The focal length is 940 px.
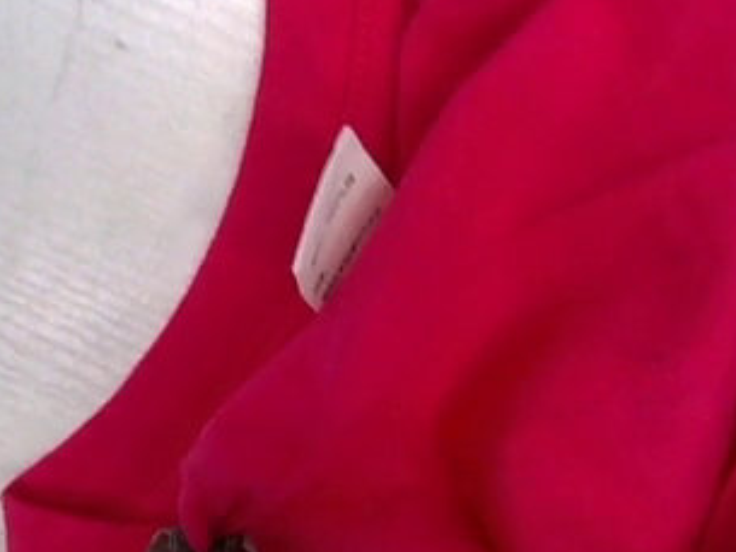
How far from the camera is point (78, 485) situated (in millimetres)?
182

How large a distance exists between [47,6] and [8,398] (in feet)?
0.25

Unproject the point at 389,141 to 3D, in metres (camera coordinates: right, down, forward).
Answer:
(0.003, -0.023, 0.171)

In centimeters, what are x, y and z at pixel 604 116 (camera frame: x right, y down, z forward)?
(3.9, -2.6, 16.6)

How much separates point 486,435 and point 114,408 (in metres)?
0.07

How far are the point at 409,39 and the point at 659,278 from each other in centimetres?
5.9

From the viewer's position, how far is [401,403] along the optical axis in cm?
16.8

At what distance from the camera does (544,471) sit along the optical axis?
0.543 feet

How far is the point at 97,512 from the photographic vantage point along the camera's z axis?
0.18m

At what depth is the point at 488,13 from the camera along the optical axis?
166 millimetres

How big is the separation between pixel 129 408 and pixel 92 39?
2.73 inches

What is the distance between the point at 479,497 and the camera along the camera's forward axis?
16.9 cm

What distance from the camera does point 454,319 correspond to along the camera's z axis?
0.550ft

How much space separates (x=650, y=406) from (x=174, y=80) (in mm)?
102

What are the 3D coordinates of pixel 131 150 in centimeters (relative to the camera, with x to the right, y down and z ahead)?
(-4.4, -2.3, 17.6)

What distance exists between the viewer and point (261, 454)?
161 millimetres

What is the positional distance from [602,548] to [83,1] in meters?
0.14

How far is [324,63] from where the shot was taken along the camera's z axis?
0.557 ft
